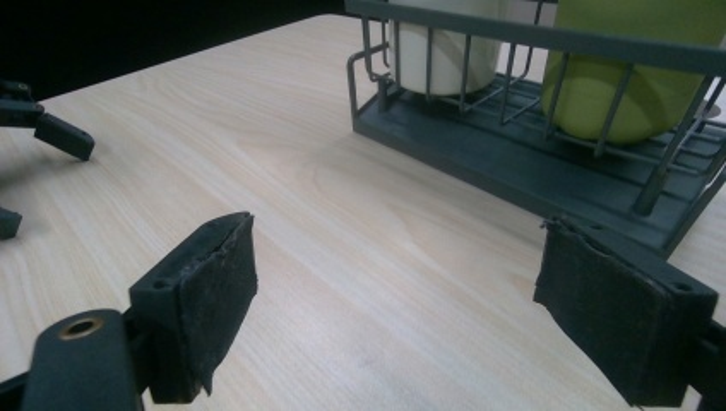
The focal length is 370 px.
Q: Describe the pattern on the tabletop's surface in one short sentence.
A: It has a pale wood-grain pattern of fine streaks.
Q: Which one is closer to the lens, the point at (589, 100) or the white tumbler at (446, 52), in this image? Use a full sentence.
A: Depth-wise, of the point at (589, 100) and the white tumbler at (446, 52), the nearer is the point at (589, 100).
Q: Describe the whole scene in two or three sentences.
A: A robot gripper with two dark, worn-looking fingers is open above a light wooden tabletop. Toward the upper right stands a dark grey wire rack holding a white cup-like container and a green one. Part of another dark mechanical gripper is visible at the left edge, and the background beyond the table is black.
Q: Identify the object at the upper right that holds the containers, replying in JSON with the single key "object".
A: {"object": "dark grey wire rack"}
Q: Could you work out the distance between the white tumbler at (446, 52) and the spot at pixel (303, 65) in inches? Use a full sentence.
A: Going straight from the white tumbler at (446, 52) to the spot at pixel (303, 65) covers 10.4 in.
